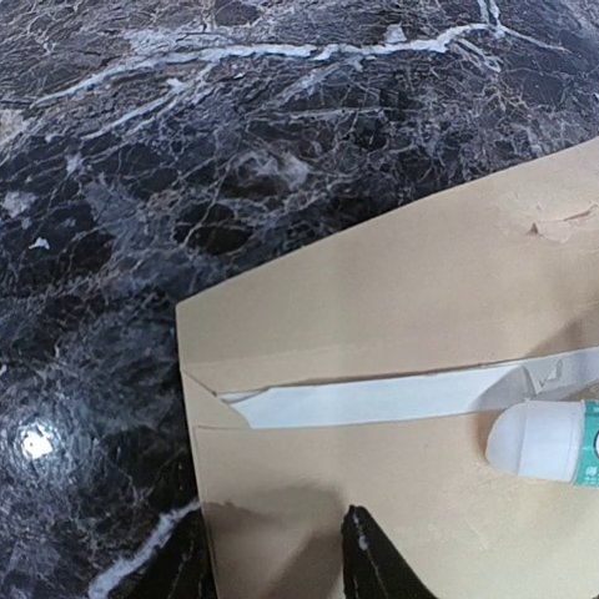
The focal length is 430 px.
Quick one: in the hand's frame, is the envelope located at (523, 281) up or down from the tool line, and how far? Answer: 47 millimeters up
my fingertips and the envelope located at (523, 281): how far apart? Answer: 97 millimeters
